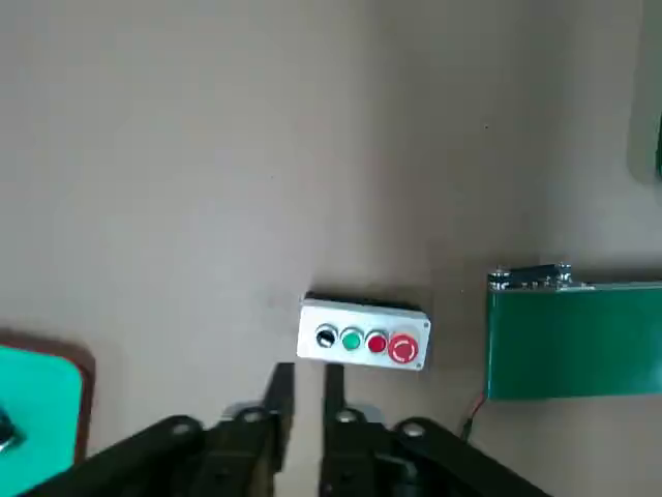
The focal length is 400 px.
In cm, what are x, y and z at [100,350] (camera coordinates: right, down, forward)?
(-34.8, 14.4, 59.8)

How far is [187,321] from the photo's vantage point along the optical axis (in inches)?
23.23

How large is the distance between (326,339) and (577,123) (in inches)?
17.55

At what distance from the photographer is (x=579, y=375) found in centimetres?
53.9

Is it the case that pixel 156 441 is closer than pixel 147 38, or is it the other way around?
pixel 156 441

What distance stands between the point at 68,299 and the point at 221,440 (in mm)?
594

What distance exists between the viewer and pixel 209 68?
0.53 m

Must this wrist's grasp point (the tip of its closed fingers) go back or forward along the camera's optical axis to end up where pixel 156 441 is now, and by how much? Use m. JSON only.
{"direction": "back", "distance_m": 0.054}

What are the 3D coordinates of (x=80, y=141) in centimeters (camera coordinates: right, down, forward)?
(-34.4, -15.4, 54.1)

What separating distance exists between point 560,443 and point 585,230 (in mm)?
340

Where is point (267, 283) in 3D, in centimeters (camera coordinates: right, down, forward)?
(-9.4, 4.2, 58.0)

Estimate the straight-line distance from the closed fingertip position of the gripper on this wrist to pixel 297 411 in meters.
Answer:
0.50

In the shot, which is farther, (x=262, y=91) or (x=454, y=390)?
(x=454, y=390)

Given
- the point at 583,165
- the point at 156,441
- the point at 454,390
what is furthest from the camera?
the point at 454,390

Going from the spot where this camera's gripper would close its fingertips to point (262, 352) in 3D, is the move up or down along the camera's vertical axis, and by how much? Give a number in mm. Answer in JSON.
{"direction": "down", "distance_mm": 96}

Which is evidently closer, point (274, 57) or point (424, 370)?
point (274, 57)

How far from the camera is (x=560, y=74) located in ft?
1.74

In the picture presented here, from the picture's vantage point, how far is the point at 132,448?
0.09m

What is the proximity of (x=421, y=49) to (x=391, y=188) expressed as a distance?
18.5 cm

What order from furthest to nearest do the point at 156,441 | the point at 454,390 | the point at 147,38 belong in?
the point at 454,390 > the point at 147,38 > the point at 156,441

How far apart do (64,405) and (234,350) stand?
0.27 m

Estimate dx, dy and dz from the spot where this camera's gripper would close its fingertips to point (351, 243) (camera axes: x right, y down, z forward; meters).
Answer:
(0.034, -0.065, 0.414)

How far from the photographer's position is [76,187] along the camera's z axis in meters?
0.55

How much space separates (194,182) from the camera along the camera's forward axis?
55.3 cm

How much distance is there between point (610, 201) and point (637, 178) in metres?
0.05

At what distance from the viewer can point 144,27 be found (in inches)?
20.28

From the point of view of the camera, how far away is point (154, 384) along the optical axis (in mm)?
609
